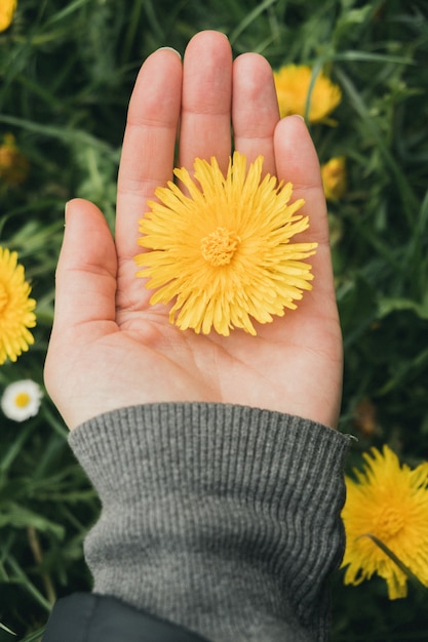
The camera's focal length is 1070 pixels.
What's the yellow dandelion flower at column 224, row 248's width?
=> Approximately 2.2 inches
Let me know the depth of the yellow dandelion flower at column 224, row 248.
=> Approximately 12.9 inches
